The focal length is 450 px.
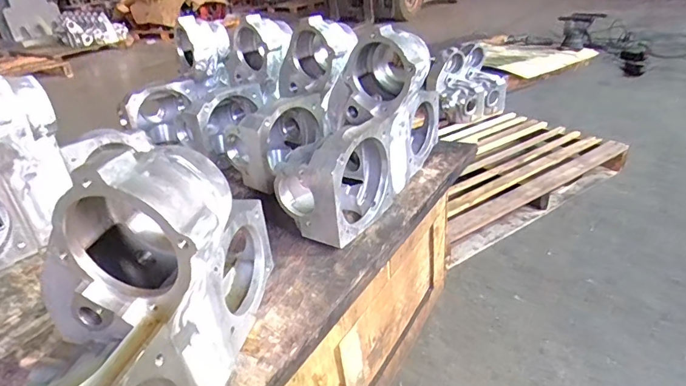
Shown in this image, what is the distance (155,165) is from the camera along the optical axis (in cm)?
37.9

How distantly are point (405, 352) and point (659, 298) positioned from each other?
812mm

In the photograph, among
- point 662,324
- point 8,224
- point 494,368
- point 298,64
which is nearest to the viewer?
point 8,224

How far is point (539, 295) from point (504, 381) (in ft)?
1.175

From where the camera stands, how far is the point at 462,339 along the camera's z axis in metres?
1.226

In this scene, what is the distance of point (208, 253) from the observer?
40.1 centimetres

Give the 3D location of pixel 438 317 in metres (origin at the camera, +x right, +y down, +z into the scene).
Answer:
(0.276, 0.361, 1.297)

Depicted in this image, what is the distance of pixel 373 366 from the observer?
1041mm

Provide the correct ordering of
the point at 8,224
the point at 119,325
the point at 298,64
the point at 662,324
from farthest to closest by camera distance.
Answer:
the point at 662,324
the point at 298,64
the point at 8,224
the point at 119,325

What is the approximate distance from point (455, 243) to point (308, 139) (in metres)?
0.721

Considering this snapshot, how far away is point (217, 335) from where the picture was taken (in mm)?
542

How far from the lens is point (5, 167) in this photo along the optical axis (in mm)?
785

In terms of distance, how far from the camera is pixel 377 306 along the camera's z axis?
101.0 centimetres

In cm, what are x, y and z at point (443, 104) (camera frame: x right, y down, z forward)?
(54.6, -48.3, 242.2)

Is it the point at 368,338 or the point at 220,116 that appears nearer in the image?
the point at 368,338

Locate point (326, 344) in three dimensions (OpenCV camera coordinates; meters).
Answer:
(-0.030, 0.283, 0.833)

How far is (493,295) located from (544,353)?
236 millimetres

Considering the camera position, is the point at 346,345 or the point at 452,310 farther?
the point at 452,310

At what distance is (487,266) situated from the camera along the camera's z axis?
4.889ft

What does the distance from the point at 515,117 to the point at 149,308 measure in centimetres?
224.6

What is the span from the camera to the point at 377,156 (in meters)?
0.828

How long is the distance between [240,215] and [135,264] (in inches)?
5.61

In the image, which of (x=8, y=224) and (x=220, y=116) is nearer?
(x=8, y=224)
